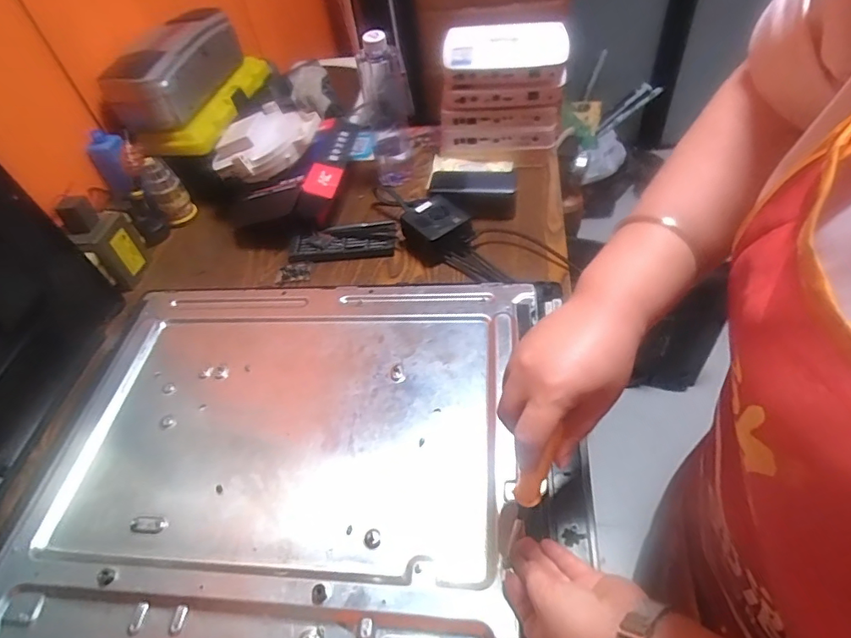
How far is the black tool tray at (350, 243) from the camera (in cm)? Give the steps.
Opposite edges: (289, 248), (400, 237)
Physical span ≈ 16.3 cm
Apparent span = √((400 - 289)² + (248 - 237)²) = 112 px
Focal length ≈ 510 px
Distance = focal length · physical span / apparent span = 510 · 16.3 / 112 = 74.2 cm
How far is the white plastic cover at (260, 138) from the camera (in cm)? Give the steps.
Opposite edges: (213, 170), (316, 112)
Physical span ≈ 17.3 cm
Apparent span = √((316 - 213)² + (170 - 112)²) = 118 px
Distance = focal length · physical span / apparent span = 510 · 17.3 / 118 = 74.8 cm
